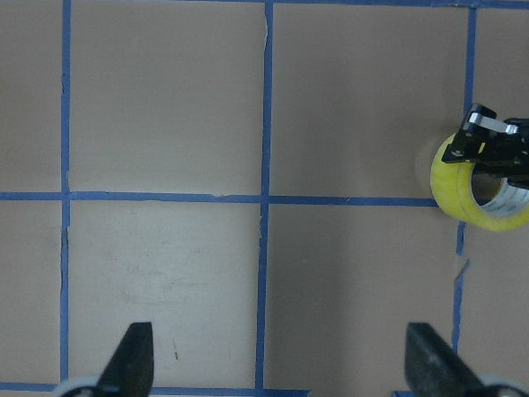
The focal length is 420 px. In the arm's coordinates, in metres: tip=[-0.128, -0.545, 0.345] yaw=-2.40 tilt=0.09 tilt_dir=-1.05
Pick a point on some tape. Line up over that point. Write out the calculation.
Tape: at (506, 213)
Going straight down, the gripper lands at: (248, 225)
Offset right in the picture: about 0.276 m
Offset up in the picture: about 0.017 m
Picture right, in the arm's axes = (cos(yaw), sin(yaw)) = (cos(-2.40), sin(-2.40)) = (-0.737, -0.675)
Picture up, in the arm's axes = (-sin(yaw), cos(yaw)) = (0.675, -0.737)
Move = offset right * picture right + offset up * picture up = 0.276 * (-0.737, -0.675) + 0.017 * (0.675, -0.737) = (-0.192, -0.199) m
Goal = tip + move = (-0.128, -0.545) + (-0.192, -0.199) = (-0.320, -0.744) m
Length of the move = sqrt((-0.192)^2 + (-0.199)^2) = 0.277 m
Lined up before the move (within 0.02 m)? 0.277 >= 0.02, so no
